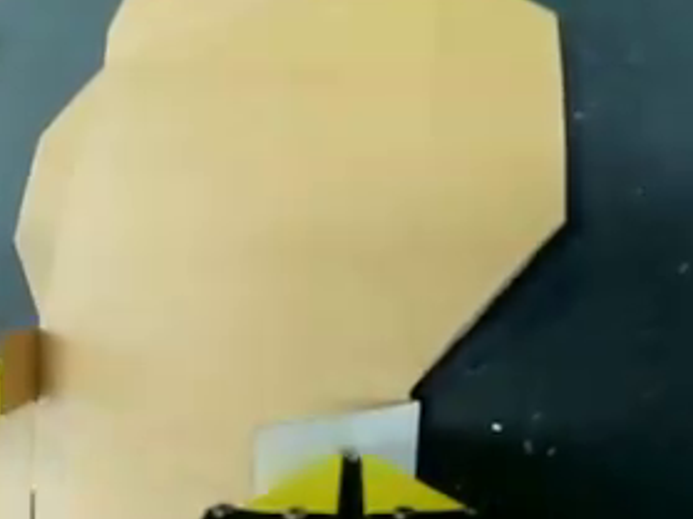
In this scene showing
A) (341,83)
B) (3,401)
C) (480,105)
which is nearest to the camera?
(480,105)

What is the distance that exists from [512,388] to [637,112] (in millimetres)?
76

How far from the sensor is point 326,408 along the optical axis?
138mm

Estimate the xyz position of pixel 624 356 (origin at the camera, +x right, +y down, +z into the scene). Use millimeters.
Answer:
(64, 22, 105)

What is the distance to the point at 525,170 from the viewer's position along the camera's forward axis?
122mm

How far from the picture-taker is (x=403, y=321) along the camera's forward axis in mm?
132

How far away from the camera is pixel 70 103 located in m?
0.263

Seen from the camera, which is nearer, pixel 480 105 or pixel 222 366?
pixel 480 105

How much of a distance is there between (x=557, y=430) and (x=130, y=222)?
0.172 metres

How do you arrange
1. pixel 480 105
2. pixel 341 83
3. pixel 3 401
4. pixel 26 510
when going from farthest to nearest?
pixel 26 510 → pixel 3 401 → pixel 341 83 → pixel 480 105

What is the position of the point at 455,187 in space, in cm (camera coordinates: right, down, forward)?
(2.8, -1.8, 13.1)

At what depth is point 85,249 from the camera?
0.693 feet

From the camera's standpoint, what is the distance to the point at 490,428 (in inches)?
4.62

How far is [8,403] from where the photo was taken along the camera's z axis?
188 millimetres

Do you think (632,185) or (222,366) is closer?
(632,185)

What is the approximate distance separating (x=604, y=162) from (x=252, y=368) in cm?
11.5

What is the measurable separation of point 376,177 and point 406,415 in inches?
2.57

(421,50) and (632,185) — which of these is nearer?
(632,185)

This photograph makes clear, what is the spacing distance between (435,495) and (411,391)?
44mm

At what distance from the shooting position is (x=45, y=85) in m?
0.294

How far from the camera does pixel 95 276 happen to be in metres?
0.204

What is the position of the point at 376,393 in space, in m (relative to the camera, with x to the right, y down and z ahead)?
(0.008, 0.035, 0.131)

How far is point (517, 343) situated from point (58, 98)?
29.4cm
